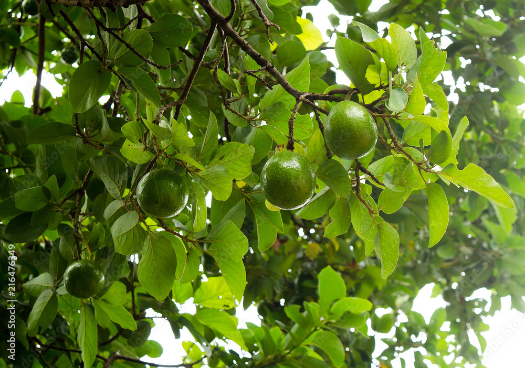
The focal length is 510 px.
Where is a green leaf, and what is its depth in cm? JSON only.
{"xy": [229, 254], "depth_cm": 91.8}
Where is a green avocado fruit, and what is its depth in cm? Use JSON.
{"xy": [350, 130], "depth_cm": 79.3}
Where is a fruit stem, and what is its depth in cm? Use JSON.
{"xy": [291, 126], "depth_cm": 84.4}
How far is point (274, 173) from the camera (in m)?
0.846
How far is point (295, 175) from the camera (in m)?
0.832
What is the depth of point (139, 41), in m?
0.926
